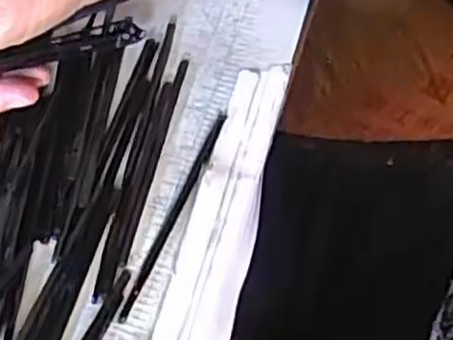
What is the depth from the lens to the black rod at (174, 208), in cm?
30.2
